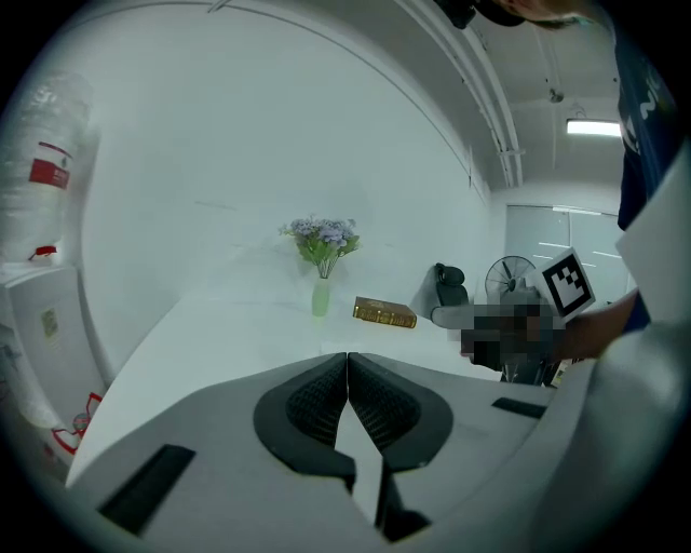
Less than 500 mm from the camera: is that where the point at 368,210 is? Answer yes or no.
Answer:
No.
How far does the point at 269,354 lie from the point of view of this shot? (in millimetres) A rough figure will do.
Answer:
~283 mm.
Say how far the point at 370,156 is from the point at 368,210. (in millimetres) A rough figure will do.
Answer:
~280 mm.
